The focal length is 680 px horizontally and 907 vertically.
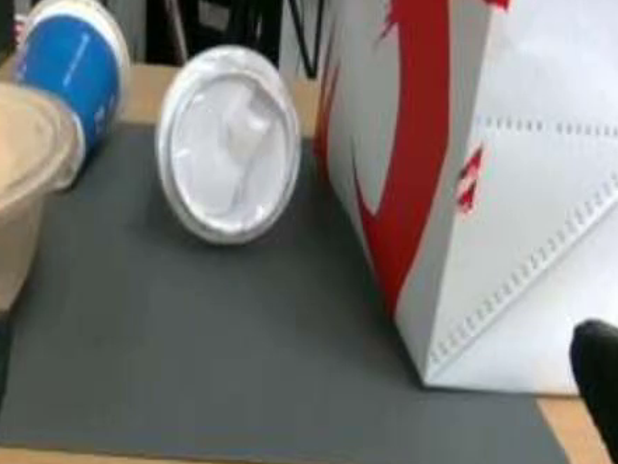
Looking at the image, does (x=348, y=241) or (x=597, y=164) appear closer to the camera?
(x=597, y=164)

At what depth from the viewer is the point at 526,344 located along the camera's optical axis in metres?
0.32

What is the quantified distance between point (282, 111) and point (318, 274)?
0.08m

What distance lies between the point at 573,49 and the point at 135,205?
0.29m

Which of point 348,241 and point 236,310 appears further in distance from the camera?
point 348,241

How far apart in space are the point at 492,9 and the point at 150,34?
267.2cm

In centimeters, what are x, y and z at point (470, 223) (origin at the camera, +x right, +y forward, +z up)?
(6.8, 30.3, 0.2)

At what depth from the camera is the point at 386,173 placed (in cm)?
37.2

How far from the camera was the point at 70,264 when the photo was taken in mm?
388

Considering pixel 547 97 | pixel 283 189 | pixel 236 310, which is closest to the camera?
pixel 547 97

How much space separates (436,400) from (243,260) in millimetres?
148

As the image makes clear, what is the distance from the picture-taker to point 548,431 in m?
0.31

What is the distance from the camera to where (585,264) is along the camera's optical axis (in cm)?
31.8

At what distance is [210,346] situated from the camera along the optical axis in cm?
33.6

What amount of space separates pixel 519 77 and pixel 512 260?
6.0 cm

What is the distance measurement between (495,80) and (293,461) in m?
0.14

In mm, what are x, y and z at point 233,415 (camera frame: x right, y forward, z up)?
(-33, 293, -61)

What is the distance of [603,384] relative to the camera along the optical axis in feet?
0.39

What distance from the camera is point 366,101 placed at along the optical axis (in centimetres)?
40.3

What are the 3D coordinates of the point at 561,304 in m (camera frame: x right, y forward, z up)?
(0.112, 0.321, -0.026)

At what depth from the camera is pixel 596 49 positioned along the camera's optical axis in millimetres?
293

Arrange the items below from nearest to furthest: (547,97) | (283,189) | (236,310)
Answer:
(547,97)
(236,310)
(283,189)
